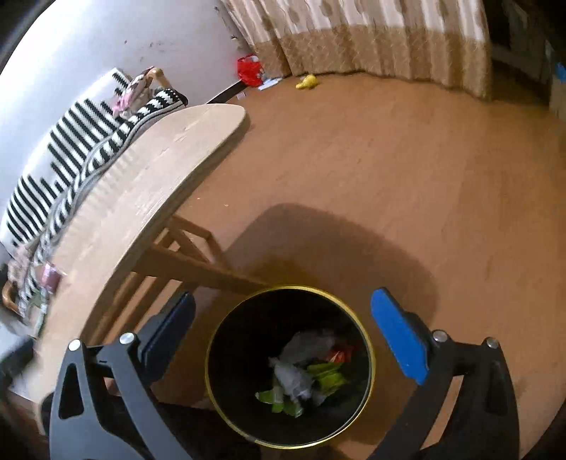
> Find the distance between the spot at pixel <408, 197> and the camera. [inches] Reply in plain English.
Roughly 24.1 inches.
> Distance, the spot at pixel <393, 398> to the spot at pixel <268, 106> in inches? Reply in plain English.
Somewhere around 64.9 inches.
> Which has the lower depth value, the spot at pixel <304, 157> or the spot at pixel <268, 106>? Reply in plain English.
It looks like the spot at pixel <304, 157> is nearer.
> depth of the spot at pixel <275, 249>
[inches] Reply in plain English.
That's 27.0 inches.
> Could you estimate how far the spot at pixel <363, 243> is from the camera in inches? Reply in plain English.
Around 23.2 inches.
